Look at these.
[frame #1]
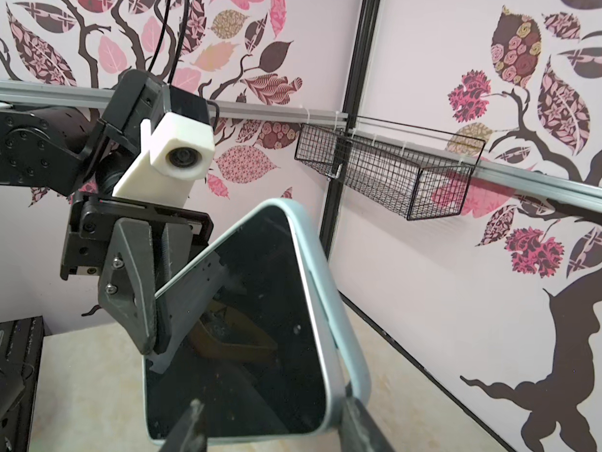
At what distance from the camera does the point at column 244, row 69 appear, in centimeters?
~72.5 centimeters

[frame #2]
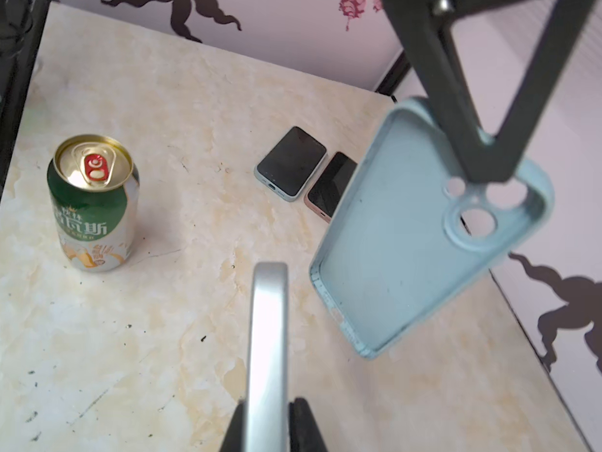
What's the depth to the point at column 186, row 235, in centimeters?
~37.1 centimeters

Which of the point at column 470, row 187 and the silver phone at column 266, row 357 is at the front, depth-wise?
The silver phone at column 266, row 357

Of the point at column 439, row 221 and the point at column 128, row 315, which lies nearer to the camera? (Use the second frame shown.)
The point at column 439, row 221

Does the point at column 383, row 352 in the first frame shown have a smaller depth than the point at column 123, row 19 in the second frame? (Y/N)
N

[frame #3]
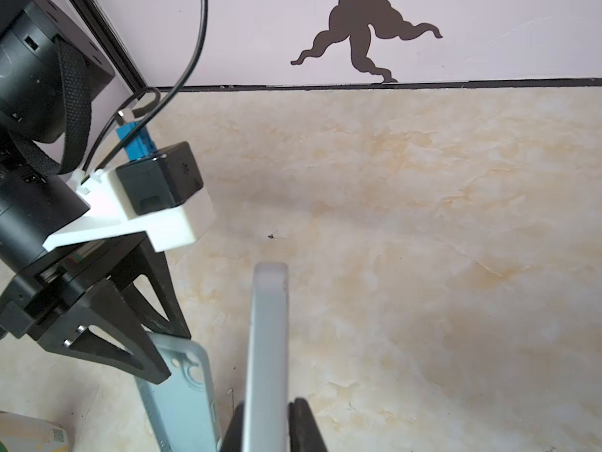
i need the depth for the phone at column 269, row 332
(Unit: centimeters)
~6.8 centimeters

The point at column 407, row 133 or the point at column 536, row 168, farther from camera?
The point at column 407, row 133

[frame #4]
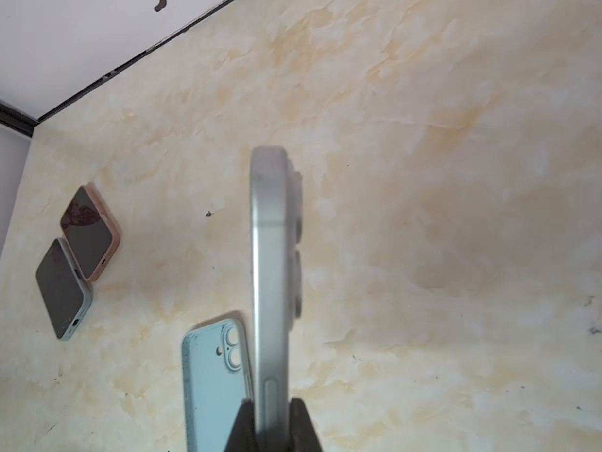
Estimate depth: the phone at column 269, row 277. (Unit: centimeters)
~6.7 centimeters

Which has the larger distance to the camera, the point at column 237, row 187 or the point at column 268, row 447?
The point at column 237, row 187

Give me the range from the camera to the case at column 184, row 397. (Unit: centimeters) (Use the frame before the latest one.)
~25.1 centimeters

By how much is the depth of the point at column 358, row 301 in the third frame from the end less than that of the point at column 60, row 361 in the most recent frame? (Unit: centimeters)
19.0 centimeters

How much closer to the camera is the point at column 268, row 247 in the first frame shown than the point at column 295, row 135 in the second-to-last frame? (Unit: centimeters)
41.8 centimeters

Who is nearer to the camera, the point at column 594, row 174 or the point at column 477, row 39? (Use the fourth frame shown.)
The point at column 594, row 174

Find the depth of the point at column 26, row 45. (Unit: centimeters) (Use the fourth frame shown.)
~54.3 centimeters

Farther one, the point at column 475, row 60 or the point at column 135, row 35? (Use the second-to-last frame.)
The point at column 135, row 35

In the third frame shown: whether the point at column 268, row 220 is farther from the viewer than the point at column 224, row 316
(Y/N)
Y

